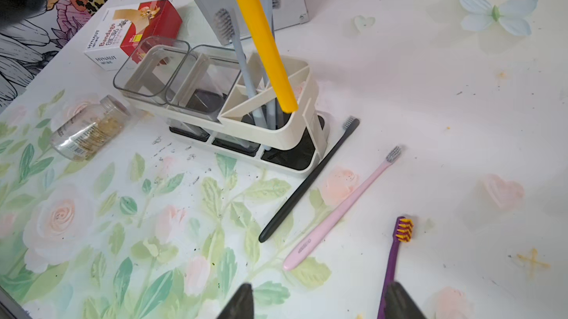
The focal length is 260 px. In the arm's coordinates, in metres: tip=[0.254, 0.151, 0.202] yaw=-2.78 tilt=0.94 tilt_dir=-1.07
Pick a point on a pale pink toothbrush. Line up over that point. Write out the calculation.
Pale pink toothbrush: pixel (316, 236)
Spot straight below the gripper: (356, 288)
Error right in the image ≈ -0.042 m
Error up in the image ≈ 0.048 m
Image right, in the arm's axes = (cos(yaw), sin(yaw)) = (cos(-2.78), sin(-2.78)) = (-0.935, -0.354)
Image up, in the arm's axes = (-sin(yaw), cos(yaw)) = (0.354, -0.935)
Move = error right · image right + error up · image up = -0.042 · (-0.935, -0.354) + 0.048 · (0.354, -0.935) = (0.056, -0.030) m
New position = tip + move = (0.254, 0.151) + (0.056, -0.030) = (0.310, 0.121) m
Distance to move = √(0.056² + (-0.030)²) = 0.064 m
Already lined up (within 0.02 m)? 0.064 ≥ 0.02, so no
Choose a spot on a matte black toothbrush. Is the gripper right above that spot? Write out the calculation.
Matte black toothbrush: pixel (353, 122)
Spot straight below the gripper: (356, 288)
Error right in the image ≈ 0.006 m
Error up in the image ≈ 0.182 m
Image right, in the arm's axes = (cos(yaw), sin(yaw)) = (cos(-2.78), sin(-2.78)) = (-0.935, -0.354)
Image up, in the arm's axes = (-sin(yaw), cos(yaw)) = (0.354, -0.935)
Move = error right · image right + error up · image up = 0.006 · (-0.935, -0.354) + 0.182 · (0.354, -0.935) = (0.059, -0.172) m
New position = tip + move = (0.254, 0.151) + (0.059, -0.172) = (0.313, -0.021) m
Distance to move = √(0.059² + (-0.172)²) = 0.182 m
Lined up (within 0.02 m)? 0.182 ≥ 0.02, so no
